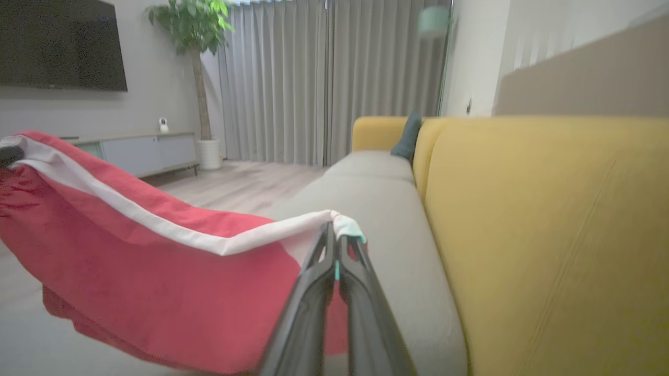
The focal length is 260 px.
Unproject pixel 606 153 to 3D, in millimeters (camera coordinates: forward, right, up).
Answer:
(256, 282, 57)

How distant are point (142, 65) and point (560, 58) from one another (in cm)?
326.3

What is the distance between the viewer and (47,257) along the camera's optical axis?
18.5 centimetres

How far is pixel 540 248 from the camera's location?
296 mm

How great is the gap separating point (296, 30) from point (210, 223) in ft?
12.70

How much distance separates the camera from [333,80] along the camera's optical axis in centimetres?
336.7

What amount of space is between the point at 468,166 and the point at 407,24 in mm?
3225

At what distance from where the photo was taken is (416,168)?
5.472 ft

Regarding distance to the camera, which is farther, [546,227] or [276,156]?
[276,156]

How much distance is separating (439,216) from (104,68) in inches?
113.40

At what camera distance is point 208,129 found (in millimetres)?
3297

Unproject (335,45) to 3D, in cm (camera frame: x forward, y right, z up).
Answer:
(323.2, 0.1, 207.6)

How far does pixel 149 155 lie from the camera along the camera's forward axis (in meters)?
2.32

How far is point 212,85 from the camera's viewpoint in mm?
3470

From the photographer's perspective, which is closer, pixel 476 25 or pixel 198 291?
pixel 198 291

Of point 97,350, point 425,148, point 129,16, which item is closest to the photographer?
point 97,350

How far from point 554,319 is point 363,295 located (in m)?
0.34

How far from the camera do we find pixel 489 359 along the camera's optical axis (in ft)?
1.24

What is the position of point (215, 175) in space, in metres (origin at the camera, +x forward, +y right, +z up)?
(2.996, -1.402, 0.387)

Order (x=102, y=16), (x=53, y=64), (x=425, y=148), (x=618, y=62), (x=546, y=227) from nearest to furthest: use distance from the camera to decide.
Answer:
(x=546, y=227)
(x=618, y=62)
(x=425, y=148)
(x=53, y=64)
(x=102, y=16)

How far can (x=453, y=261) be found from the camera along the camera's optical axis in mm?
609

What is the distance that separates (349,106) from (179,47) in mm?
2076

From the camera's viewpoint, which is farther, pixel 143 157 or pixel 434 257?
pixel 143 157
